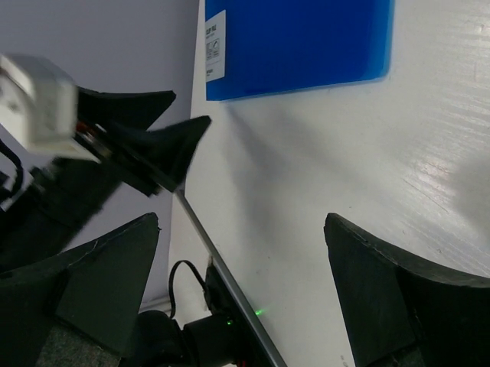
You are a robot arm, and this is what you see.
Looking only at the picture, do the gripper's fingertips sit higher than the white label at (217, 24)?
no

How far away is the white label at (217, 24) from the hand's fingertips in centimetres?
about 28.2 centimetres

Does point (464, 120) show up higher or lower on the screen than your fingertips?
higher

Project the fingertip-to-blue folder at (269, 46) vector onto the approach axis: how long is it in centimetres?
about 18.9 centimetres

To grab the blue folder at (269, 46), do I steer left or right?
right

